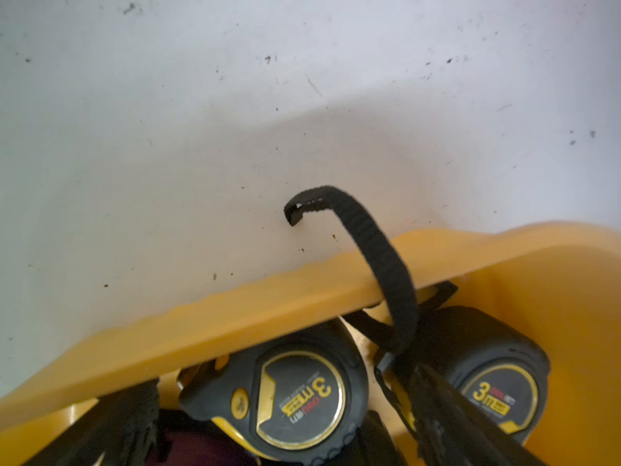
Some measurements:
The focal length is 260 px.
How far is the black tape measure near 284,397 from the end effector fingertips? approx 0.009 meters
